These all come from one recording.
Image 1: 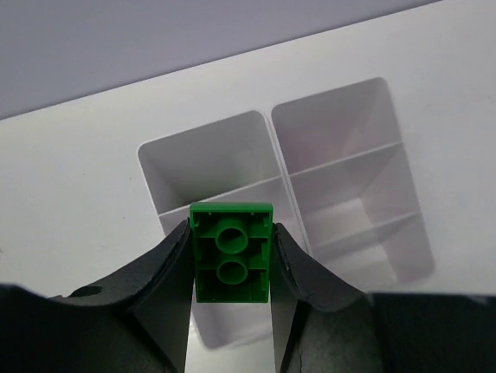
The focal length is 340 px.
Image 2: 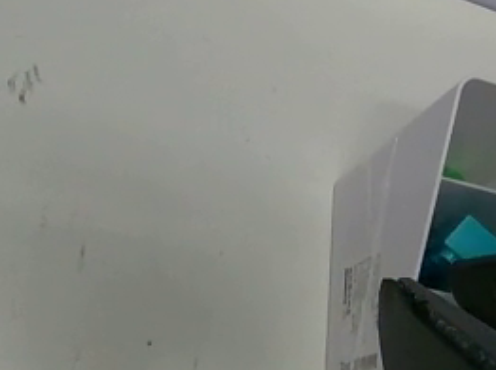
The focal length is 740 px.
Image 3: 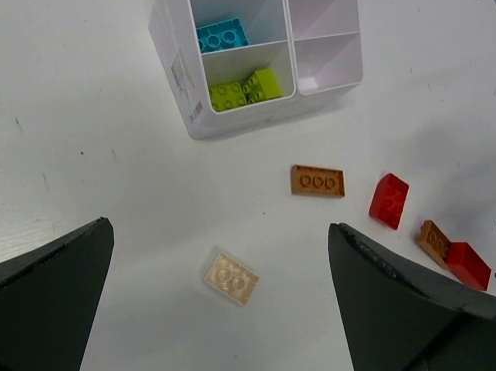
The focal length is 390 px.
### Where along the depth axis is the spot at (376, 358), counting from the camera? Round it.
Depth: 10 centimetres.

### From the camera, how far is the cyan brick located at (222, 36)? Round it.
Approximately 37 centimetres.

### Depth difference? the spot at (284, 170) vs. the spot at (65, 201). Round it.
10 centimetres more distance.

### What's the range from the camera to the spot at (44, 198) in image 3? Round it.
Maybe 33 centimetres.

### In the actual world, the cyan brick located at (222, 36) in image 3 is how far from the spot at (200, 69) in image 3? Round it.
The distance is about 6 centimetres.

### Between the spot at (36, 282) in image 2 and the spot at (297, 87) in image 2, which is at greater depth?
The spot at (297, 87) in image 2 is more distant.

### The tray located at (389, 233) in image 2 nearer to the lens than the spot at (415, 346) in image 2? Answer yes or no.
No.

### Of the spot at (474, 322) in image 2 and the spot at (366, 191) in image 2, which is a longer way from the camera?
the spot at (366, 191) in image 2

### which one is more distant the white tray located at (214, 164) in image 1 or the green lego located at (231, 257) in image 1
I'd go with the white tray.

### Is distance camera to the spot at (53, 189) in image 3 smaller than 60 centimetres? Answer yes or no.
Yes.

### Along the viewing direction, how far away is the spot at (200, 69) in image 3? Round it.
Somewhere near 33 centimetres.

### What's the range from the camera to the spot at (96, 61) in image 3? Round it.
Close to 38 centimetres.

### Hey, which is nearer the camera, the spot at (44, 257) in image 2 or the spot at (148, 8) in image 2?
The spot at (44, 257) in image 2 is nearer.

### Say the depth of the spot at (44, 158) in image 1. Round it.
About 39 centimetres.

